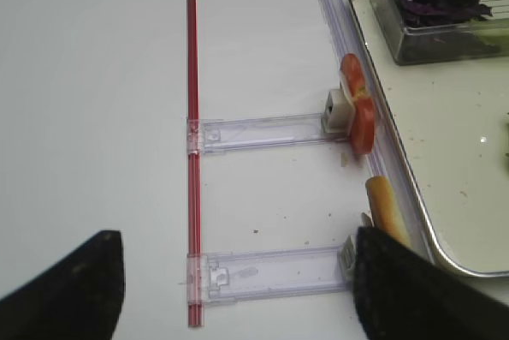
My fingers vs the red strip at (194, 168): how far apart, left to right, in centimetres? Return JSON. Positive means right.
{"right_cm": -4}

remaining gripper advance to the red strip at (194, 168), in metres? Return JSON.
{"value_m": 0.26}

